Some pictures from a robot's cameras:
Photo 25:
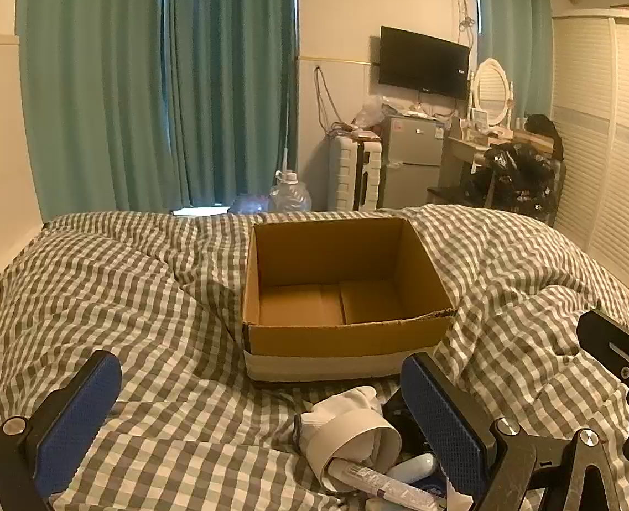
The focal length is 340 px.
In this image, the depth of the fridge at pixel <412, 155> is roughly 1.72 m.
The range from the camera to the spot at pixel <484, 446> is 0.06 m.
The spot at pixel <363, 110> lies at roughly 1.96 m from the camera.
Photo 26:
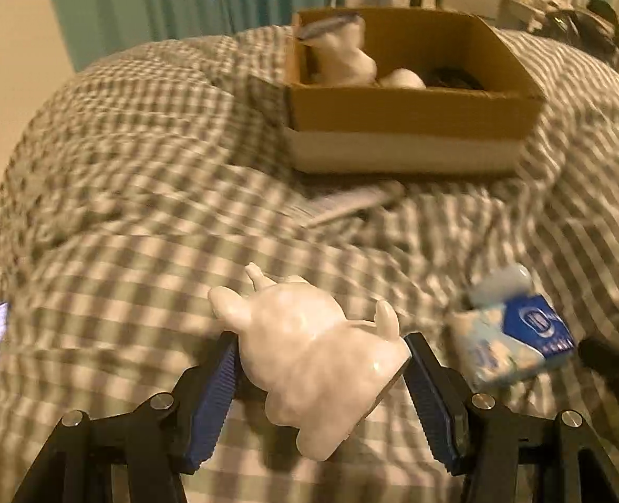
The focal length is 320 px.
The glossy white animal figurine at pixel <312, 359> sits 0.09 m from the camera.
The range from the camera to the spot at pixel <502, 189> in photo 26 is 0.27 m.
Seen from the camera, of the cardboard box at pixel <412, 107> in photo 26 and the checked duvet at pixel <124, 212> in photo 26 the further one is the cardboard box.
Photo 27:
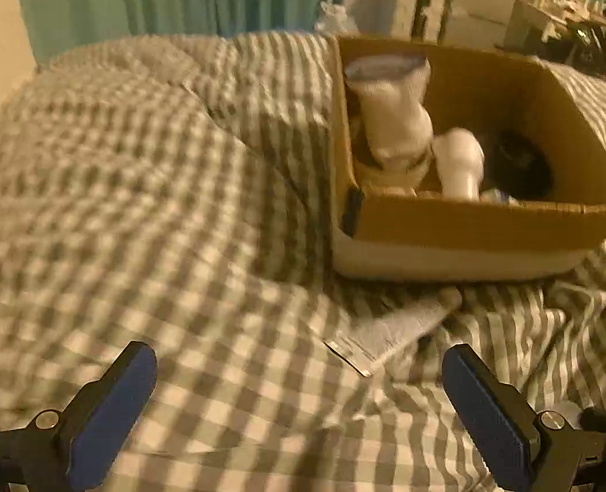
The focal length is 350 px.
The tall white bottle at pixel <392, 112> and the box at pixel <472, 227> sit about 0.11 m from each other.
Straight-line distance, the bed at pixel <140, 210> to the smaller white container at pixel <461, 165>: 0.25 m.
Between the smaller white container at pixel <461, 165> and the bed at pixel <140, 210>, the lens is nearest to the bed.
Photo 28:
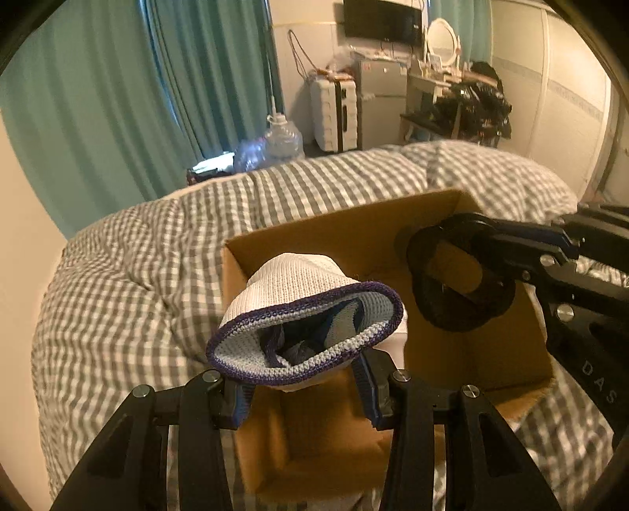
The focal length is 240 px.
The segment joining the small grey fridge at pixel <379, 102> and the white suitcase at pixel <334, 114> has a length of 0.35 m.
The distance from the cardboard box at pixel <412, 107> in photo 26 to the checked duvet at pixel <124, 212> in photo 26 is 0.21 m.
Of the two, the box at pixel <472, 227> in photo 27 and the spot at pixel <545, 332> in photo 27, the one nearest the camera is the box at pixel <472, 227> in photo 27.
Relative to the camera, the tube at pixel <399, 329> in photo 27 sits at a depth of 0.22 m.
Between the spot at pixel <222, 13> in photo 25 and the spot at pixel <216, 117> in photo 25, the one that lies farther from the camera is the spot at pixel <216, 117> in photo 25.
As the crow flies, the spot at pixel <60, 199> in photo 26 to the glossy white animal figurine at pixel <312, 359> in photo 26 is 0.22 m.
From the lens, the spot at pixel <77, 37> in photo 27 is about 0.77 m away.
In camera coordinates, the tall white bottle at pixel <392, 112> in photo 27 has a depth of 0.25 m.
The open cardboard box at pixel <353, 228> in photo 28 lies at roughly 0.20 m from the camera.
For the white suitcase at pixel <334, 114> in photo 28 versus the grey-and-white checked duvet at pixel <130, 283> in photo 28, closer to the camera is the grey-and-white checked duvet.
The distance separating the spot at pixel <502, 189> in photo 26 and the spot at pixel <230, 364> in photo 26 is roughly 0.29 m.
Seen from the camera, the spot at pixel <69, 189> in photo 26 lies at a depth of 0.19 m.
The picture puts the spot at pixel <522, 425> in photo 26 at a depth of 0.06 m.
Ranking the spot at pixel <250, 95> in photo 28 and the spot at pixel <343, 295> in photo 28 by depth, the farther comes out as the spot at pixel <250, 95> in photo 28.
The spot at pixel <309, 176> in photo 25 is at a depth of 2.12 m.
